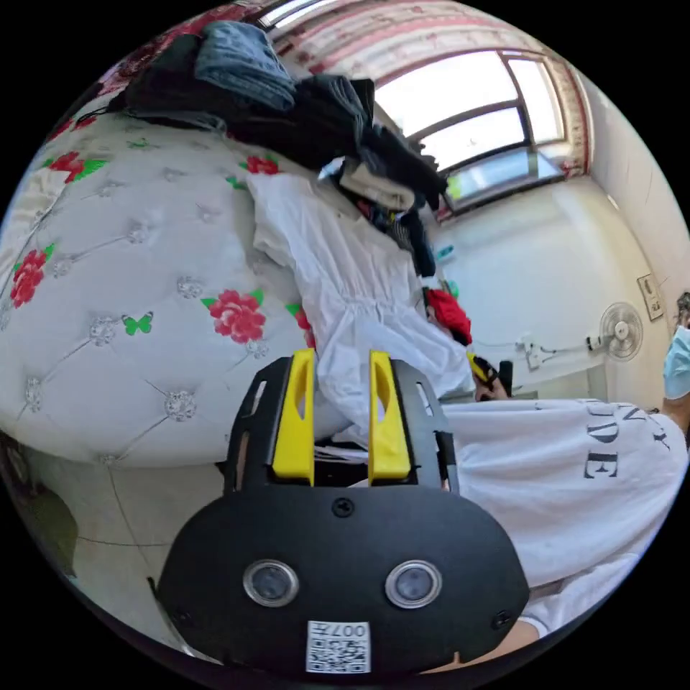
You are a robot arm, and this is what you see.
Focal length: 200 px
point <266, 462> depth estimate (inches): 2.4
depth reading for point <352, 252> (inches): 23.9
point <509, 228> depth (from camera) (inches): 63.2
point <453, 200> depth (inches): 72.7
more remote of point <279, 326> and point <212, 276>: point <279, 326>
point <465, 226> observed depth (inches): 78.1
